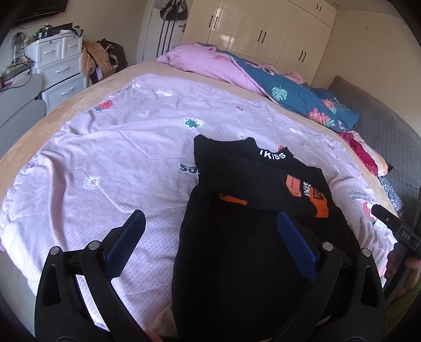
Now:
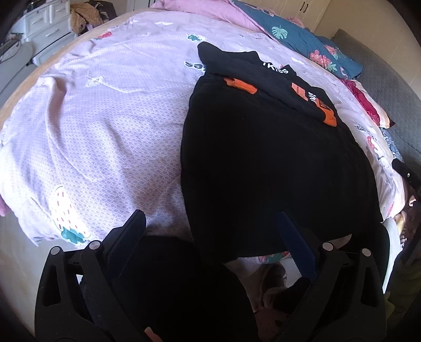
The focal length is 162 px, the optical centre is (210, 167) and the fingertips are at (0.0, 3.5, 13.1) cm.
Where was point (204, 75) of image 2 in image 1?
[197, 186]
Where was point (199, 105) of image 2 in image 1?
[190, 235]
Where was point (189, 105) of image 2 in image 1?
[180, 236]
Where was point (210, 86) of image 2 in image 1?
[201, 207]
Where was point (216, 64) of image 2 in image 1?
[210, 170]
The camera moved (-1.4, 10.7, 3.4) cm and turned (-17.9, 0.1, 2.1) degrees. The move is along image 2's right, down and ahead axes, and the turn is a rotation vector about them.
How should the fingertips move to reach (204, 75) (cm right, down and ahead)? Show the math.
In image 1: (197, 186)
Lens distortion: too large to triangulate
Estimated depth: about 23.9 cm
Right of the camera: about -1.0 cm
Down from the camera: about -15.3 cm
From the fingertips = (right, down, depth) - fingertips = (-1.0, -15.3, 23.9) - (0.0, 3.5, 13.1) = (-1.0, -18.8, 10.8) cm
Is that point where the fingertips would close? no
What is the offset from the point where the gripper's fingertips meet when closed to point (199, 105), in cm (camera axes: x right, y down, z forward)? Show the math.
In image 1: (190, 235)
Lens distortion: too large to triangulate
Estimated depth: about 18.0 cm
Right of the camera: about -1.2 cm
Down from the camera: about -7.3 cm
From the fingertips = (right, down, depth) - fingertips = (-1.2, -7.3, 18.0) - (0.0, 3.5, 13.1) = (-1.2, -10.8, 4.9) cm
Is that point where the fingertips would close? no
